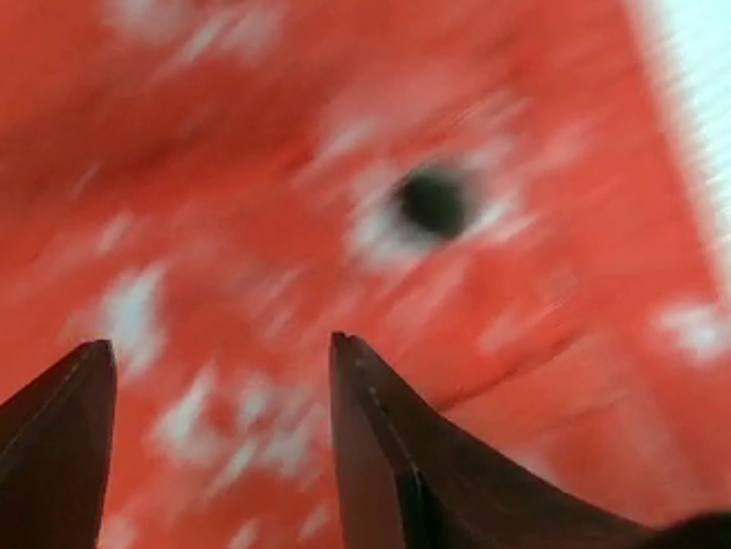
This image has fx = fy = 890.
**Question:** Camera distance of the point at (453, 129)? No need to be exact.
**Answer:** About 208 millimeters.

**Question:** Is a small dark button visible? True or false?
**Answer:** True.

